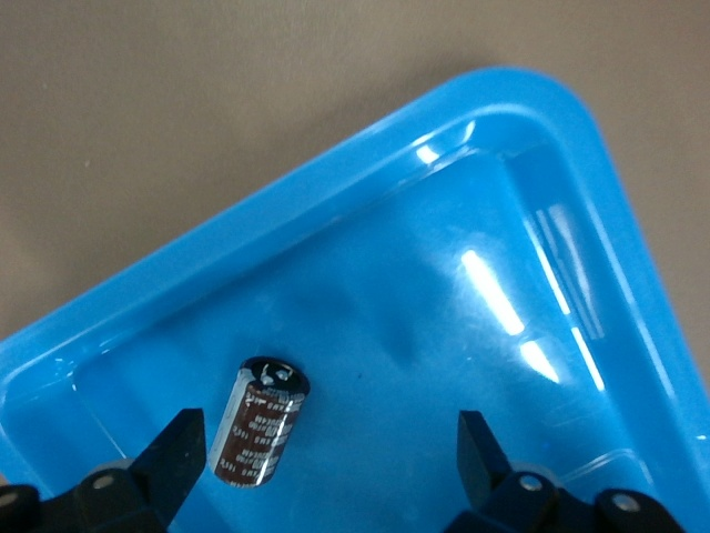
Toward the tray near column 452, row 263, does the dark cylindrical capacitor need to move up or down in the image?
up
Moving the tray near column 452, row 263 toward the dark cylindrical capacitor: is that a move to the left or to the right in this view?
left
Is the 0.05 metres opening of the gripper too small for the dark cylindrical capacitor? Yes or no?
no
